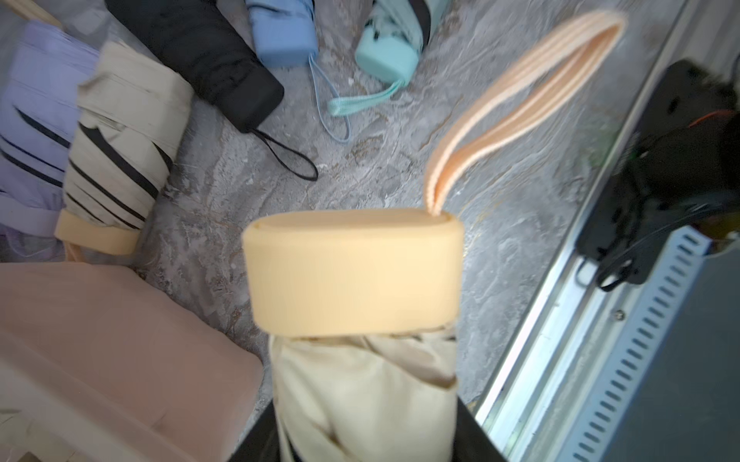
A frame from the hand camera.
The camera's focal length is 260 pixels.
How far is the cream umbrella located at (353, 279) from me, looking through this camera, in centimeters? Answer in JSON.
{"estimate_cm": 5}
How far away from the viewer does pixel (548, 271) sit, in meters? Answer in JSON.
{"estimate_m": 0.25}
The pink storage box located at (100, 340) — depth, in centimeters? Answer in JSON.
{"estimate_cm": 15}
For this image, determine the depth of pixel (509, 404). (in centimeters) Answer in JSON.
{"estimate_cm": 25}
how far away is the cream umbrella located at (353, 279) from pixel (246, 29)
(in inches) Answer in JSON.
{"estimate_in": 11}
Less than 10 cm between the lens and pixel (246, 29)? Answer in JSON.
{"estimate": false}
